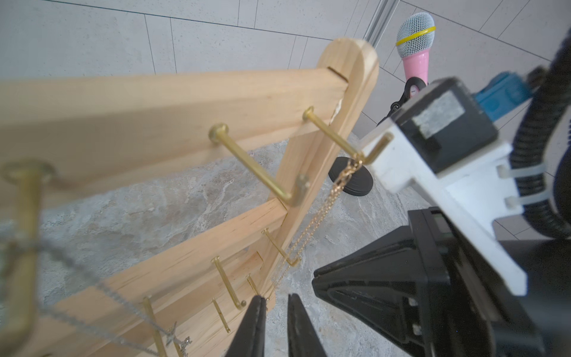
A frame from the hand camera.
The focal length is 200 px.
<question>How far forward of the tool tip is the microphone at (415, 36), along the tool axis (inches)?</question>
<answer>11.6 in</answer>
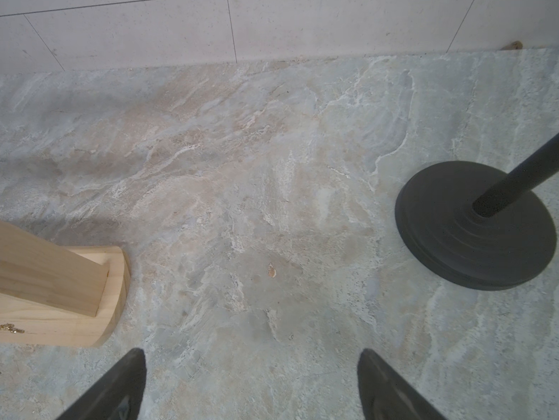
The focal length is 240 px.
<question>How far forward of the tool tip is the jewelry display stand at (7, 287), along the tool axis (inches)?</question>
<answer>2.0 in</answer>
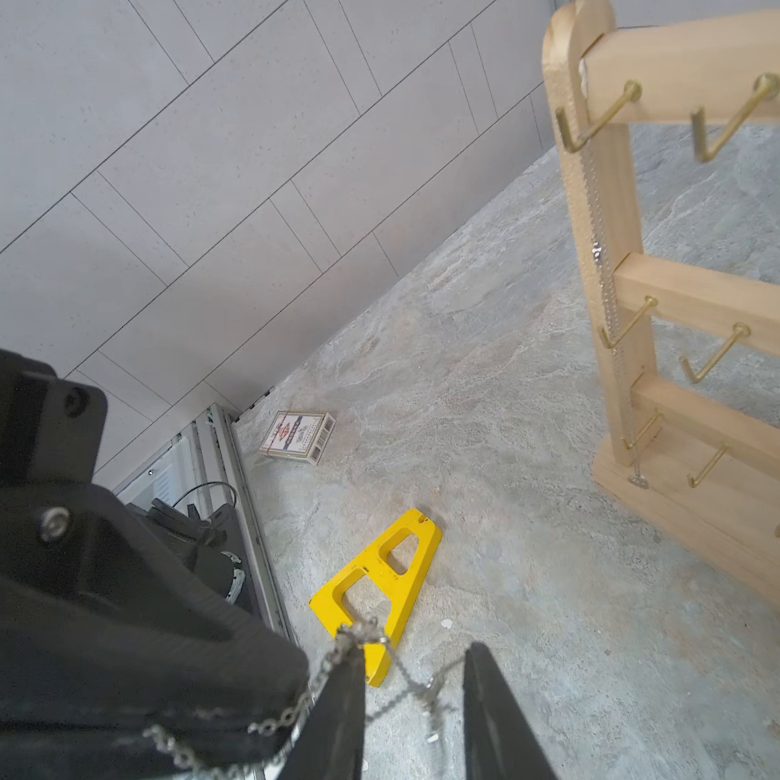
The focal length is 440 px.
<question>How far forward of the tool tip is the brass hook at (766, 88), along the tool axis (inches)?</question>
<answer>3.1 in</answer>
